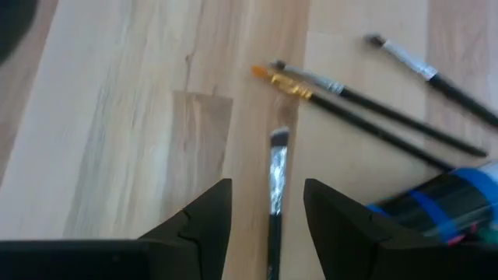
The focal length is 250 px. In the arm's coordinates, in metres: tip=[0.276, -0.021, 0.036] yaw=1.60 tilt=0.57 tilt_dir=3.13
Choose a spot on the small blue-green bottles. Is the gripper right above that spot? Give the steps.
Small blue-green bottles: at (443, 197)
Where the gripper would land: (265, 190)
Gap right in the picture ≈ 0.094 m
Gap up in the picture ≈ -0.005 m
Picture right, in the arm's axes = (cos(yaw), sin(yaw)) = (cos(1.60), sin(1.60)) = (-0.029, 1.000)
Picture up, in the arm's axes = (-sin(yaw), cos(yaw)) = (-1.000, -0.029)
Move = gap right * picture right + gap up * picture up = 0.094 * (-0.029, 1.000) + (-0.005) * (-1.000, -0.029) = (0.002, 0.094) m
New position = tip + move = (0.276, -0.021) + (0.002, 0.094) = (0.278, 0.073) m
Distance to move = sqrt(0.002^2 + 0.094^2) = 0.094 m
Lined up (within 0.02 m)? 0.094 >= 0.02, so no
